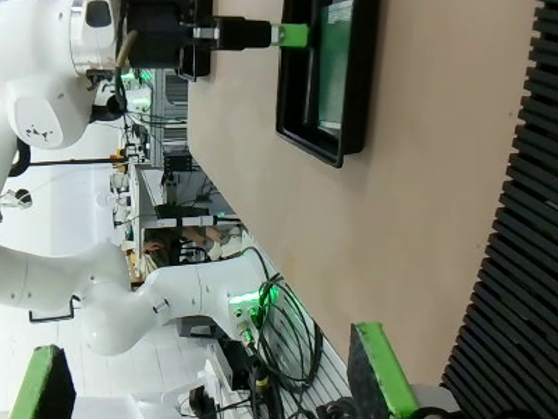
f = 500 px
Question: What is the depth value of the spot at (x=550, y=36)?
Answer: 22.3 cm

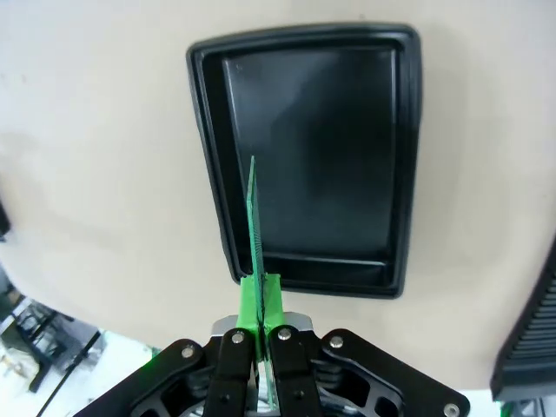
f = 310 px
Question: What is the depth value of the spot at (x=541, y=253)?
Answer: 20.4 cm

